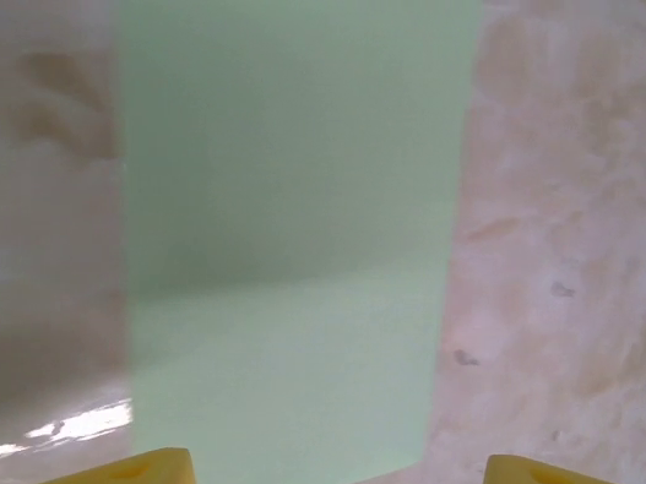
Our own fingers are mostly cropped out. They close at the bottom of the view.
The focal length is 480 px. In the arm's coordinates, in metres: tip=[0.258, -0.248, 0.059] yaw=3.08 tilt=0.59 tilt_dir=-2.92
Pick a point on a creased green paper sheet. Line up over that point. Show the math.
Creased green paper sheet: pixel (293, 128)
Going straight down, the gripper lands at: (248, 381)
Offset right in the image ≈ 0.015 m
Offset up in the image ≈ 0.065 m
Image right, in the arm's axes = (cos(yaw), sin(yaw)) = (cos(3.08), sin(3.08)) = (-0.998, 0.062)
Image up, in the arm's axes = (-sin(yaw), cos(yaw)) = (-0.062, -0.998)
Move = offset right · image right + offset up · image up = 0.015 · (-0.998, 0.062) + 0.065 · (-0.062, -0.998) = (-0.019, -0.064) m
Target = tip + move = (0.258, -0.248) + (-0.019, -0.064) = (0.239, -0.312) m
Length of the move = √((-0.019)² + (-0.064)²) = 0.067 m
Already lined up (within 0.02 m)? 0.067 ≥ 0.02, so no
